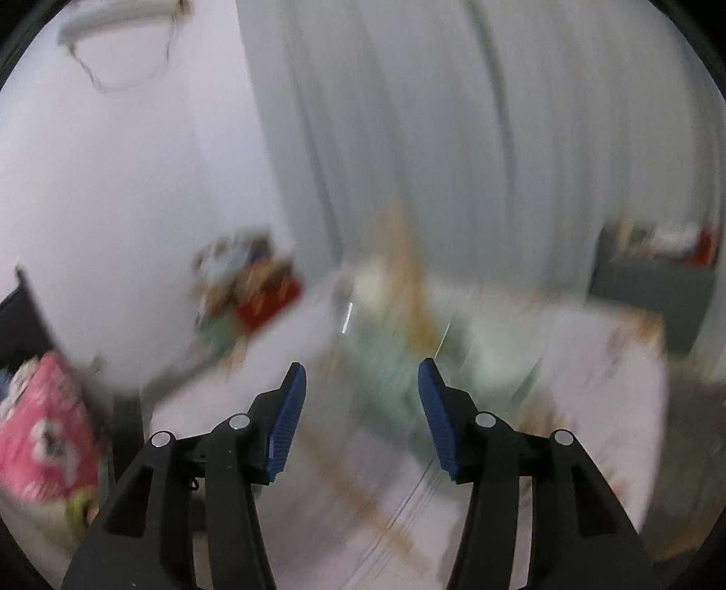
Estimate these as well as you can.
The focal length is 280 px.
How far off is the spot at (349,61) from whoever took this picture? In mm, please. Roughly is fine. Return JSON. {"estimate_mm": 942}
I need to know: is the spot at (296,162) over 2800 mm from the camera? Return JSON. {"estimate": false}
Estimate the distance from the camera to the spot at (354,499). In mm, please. Roughly is fine. Return JSON. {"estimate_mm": 230}
Compute the depth of the spot at (574,356) in camera coordinates. In mm, please. Roughly is fine. Return JSON. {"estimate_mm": 300}
Depth to the spot at (349,138), please. In mm, please. Roughly is fine. Return JSON. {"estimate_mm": 1202}
Camera-to-spot at (254,102) range? In mm, please. Roughly is fine. Return JSON. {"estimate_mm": 985}
